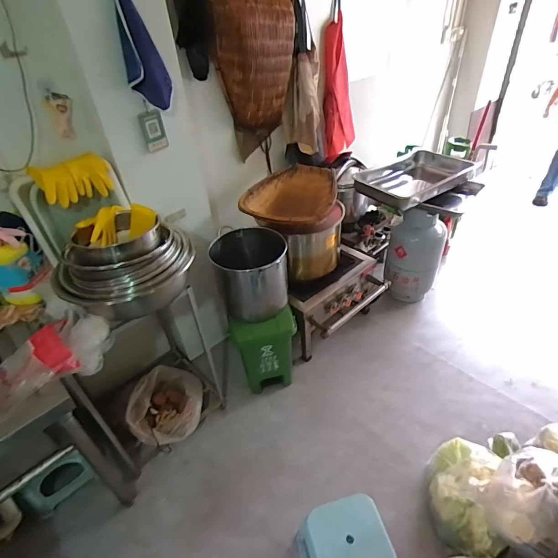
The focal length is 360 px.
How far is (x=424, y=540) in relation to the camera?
4.398 ft

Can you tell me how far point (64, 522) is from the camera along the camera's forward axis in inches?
57.04

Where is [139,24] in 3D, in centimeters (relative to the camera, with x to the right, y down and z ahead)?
(-45.5, -82.7, 120.2)

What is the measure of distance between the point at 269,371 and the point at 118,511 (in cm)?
86.5

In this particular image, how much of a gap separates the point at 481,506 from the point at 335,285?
1158 millimetres

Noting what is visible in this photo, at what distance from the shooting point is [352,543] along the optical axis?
3.670ft

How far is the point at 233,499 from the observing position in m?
1.477

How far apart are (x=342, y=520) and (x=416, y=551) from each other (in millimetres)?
408

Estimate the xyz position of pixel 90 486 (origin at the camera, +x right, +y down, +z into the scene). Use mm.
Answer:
(-805, 891, 1524)

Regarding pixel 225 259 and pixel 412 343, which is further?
pixel 412 343

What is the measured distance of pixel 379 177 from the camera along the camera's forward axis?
2.122m

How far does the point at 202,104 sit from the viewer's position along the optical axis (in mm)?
1649

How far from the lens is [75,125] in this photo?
130.5cm

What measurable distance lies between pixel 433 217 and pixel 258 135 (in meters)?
1.075

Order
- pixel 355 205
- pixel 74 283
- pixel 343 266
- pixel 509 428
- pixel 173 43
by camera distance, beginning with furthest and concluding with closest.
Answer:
1. pixel 355 205
2. pixel 343 266
3. pixel 509 428
4. pixel 173 43
5. pixel 74 283

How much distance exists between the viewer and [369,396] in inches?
71.03

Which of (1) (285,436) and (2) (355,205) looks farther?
(2) (355,205)

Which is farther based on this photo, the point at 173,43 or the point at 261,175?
the point at 261,175

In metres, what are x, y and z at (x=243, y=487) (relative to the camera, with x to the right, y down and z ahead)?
(-0.151, 0.888, 1.506)

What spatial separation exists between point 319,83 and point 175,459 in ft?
6.849

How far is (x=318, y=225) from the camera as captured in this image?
5.837 feet

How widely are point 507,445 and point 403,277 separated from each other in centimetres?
106.9

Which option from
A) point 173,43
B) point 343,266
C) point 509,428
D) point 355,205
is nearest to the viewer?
point 173,43
